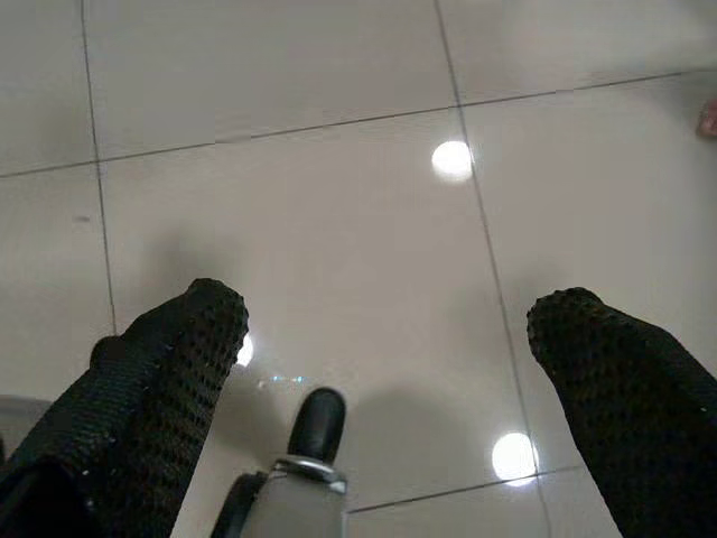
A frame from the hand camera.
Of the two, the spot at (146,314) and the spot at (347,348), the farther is the spot at (347,348).
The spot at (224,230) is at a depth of 654 millimetres.
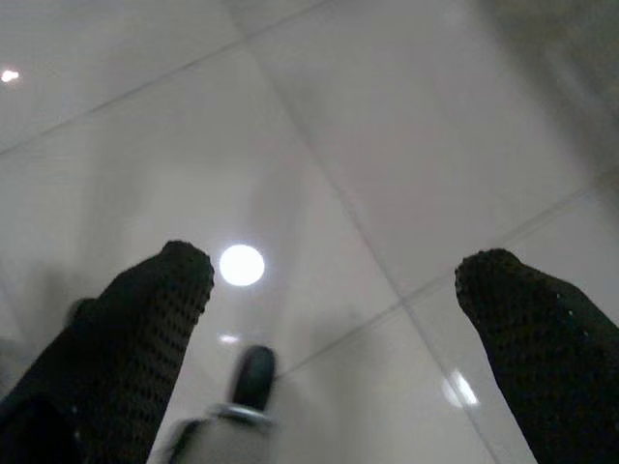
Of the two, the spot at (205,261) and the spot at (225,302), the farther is the spot at (225,302).
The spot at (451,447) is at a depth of 636 millimetres.
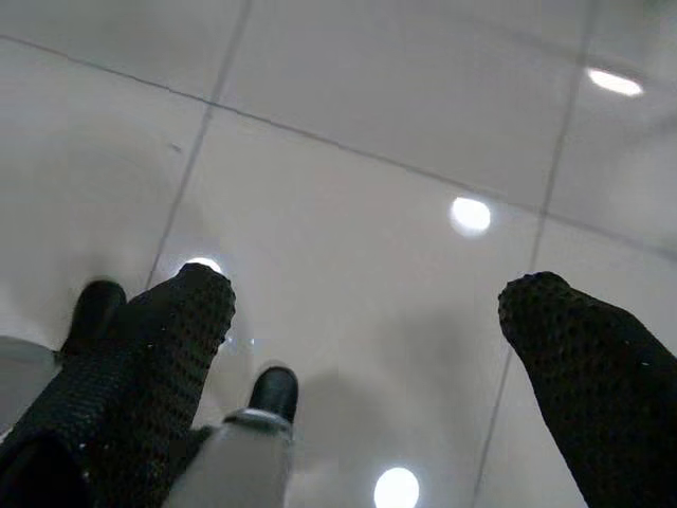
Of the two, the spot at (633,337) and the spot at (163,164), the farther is the spot at (163,164).
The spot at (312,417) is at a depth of 622 millimetres.
